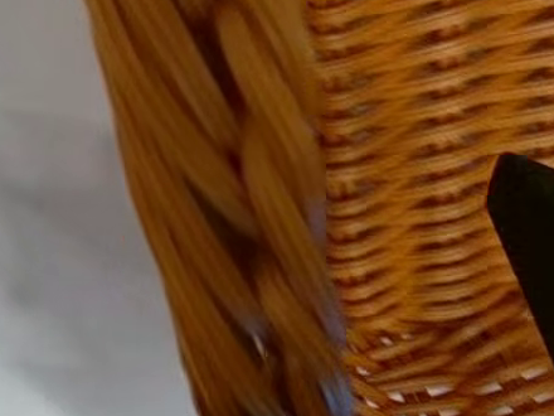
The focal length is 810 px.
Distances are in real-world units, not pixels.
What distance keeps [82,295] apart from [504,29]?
10.1 centimetres

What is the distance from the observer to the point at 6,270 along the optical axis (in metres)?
0.159

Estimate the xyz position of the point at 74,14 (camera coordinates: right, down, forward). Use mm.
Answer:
(-36, -34, 140)

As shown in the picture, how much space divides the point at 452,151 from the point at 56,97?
0.085m

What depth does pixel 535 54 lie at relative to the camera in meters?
0.178

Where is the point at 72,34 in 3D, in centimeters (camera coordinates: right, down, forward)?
(-3.7, -3.1, 14.2)

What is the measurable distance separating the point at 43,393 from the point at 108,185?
0.054 m

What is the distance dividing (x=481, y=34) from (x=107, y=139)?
0.253 ft

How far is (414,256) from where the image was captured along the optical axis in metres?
0.193

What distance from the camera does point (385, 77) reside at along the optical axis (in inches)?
6.55

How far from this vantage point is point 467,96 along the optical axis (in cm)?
17.6

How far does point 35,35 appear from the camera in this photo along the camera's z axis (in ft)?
0.457

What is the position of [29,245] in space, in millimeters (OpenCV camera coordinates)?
(-50, 7, 158)

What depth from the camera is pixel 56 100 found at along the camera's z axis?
0.146m

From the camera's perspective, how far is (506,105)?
18.1cm

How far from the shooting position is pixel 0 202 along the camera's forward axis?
0.151 m
